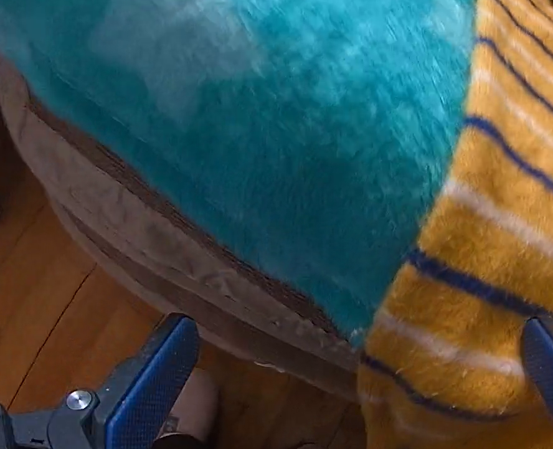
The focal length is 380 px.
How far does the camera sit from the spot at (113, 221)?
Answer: 0.186 metres
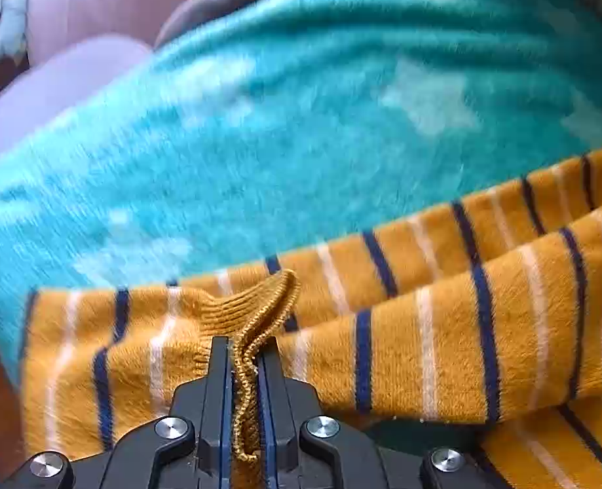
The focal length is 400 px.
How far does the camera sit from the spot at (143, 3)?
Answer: 0.675 metres
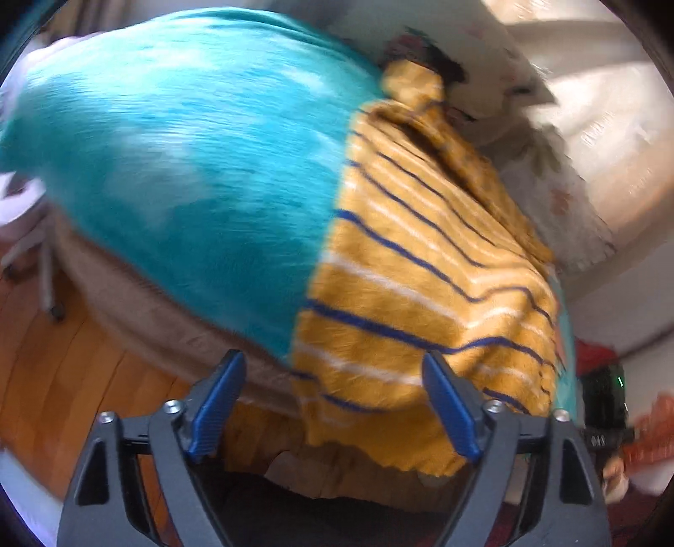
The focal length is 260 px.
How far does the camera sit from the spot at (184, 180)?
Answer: 0.086 metres
